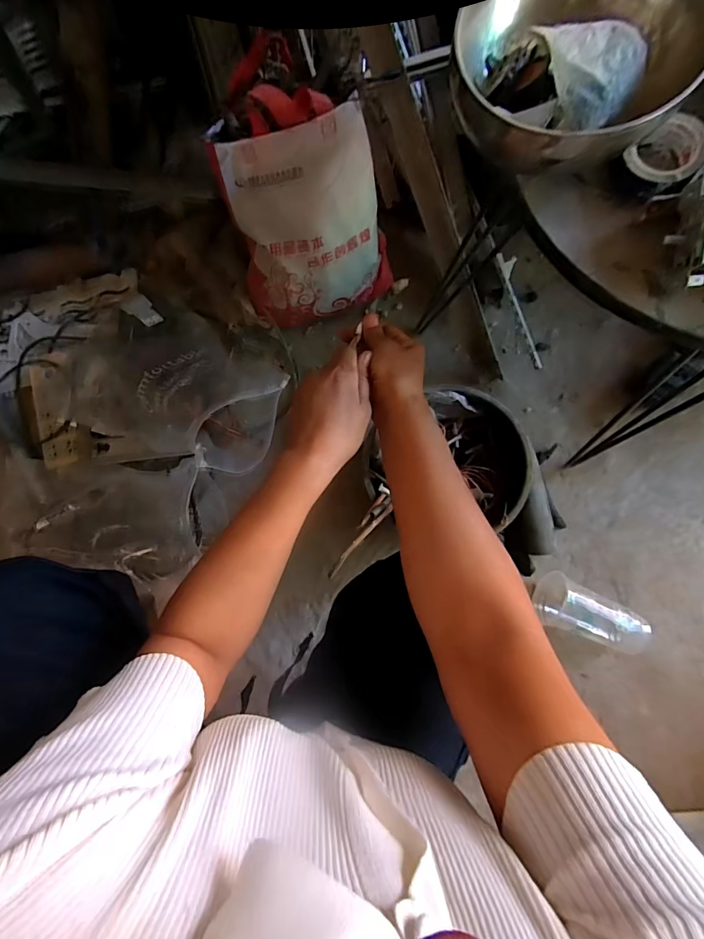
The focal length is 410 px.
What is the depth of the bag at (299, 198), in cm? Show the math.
Opposite edges: (282, 129), (334, 315)
Actual span ≈ 29.6 cm
Span in the image = √((334 − 282)² + (315 − 129)²) = 193 px
Depth = focal length × actual span ÷ span in the image = 410 × 29.6 ÷ 193 = 62.9 cm
